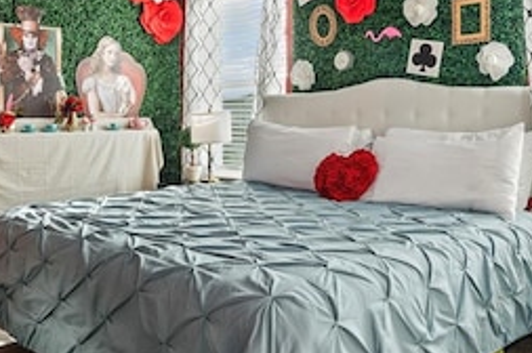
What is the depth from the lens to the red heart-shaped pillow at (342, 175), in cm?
327.3
